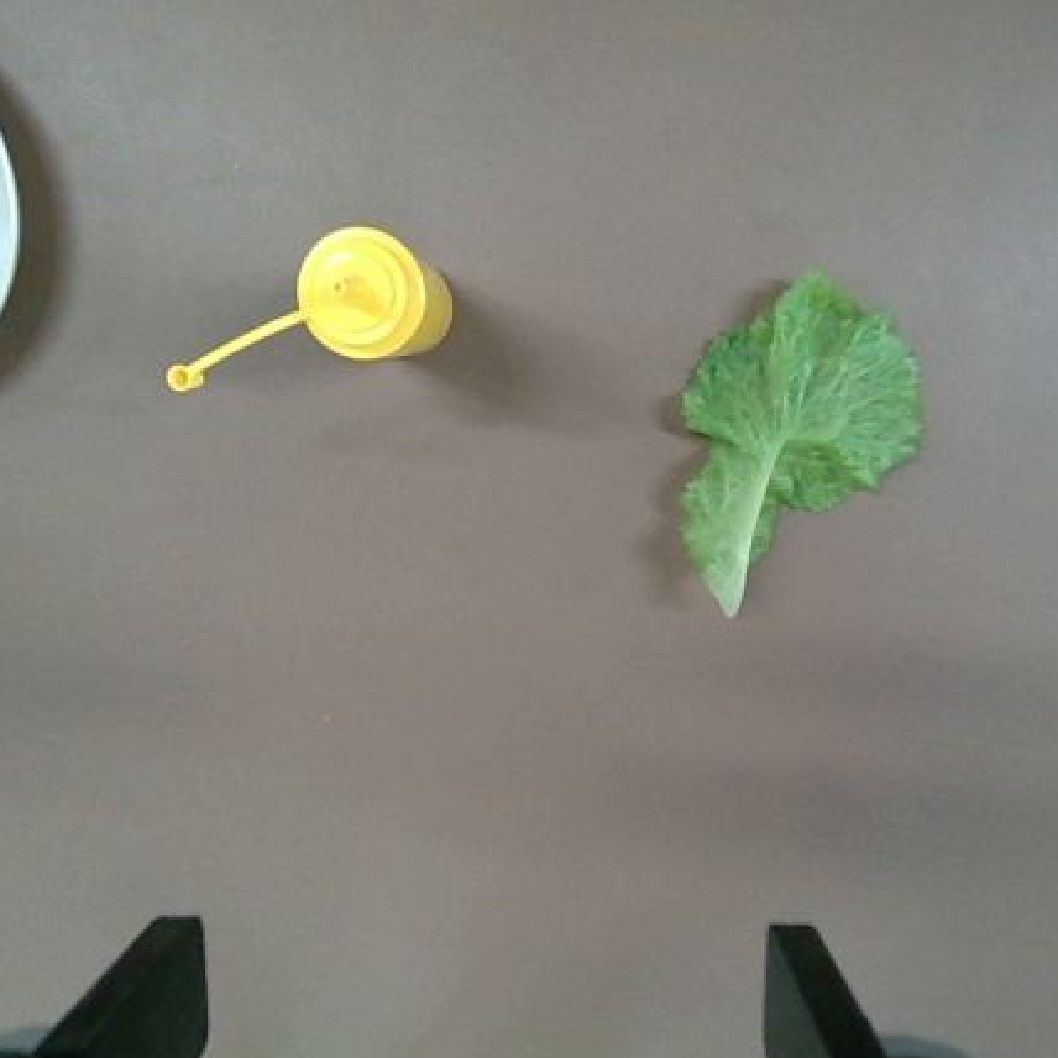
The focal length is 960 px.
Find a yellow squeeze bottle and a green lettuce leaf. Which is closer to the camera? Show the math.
Yellow squeeze bottle: at (372, 297), depth ≈ 34.6 cm
Green lettuce leaf: at (802, 394), depth ≈ 48.7 cm
Compare the depths: 34.6 < 48.7
Closer: yellow squeeze bottle
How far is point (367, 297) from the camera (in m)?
0.346
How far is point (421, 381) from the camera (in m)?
0.502
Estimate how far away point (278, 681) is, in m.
0.542
